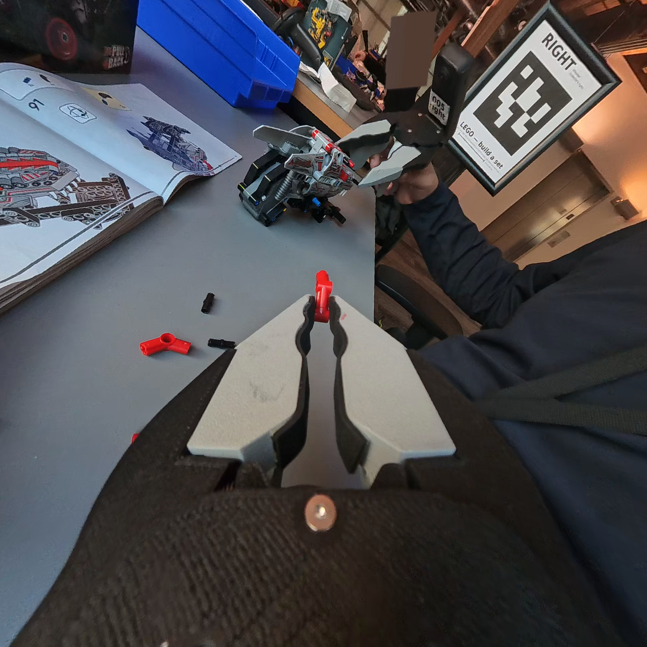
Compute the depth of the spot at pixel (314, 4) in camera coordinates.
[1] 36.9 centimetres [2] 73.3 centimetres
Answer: 2
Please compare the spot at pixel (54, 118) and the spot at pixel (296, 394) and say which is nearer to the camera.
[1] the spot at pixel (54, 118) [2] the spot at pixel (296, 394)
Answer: 2
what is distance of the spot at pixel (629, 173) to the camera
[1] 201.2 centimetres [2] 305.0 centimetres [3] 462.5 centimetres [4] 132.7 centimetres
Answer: 3
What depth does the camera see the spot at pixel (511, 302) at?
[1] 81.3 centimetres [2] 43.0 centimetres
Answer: 2
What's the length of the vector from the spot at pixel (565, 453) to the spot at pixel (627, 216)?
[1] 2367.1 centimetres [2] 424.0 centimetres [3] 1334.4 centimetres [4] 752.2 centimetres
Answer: 4
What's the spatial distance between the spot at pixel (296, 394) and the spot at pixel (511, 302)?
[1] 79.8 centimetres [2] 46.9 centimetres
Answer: 2
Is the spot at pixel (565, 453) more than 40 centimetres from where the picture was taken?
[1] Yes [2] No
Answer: 2
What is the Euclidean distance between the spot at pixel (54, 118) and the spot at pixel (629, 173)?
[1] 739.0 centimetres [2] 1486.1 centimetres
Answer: 1
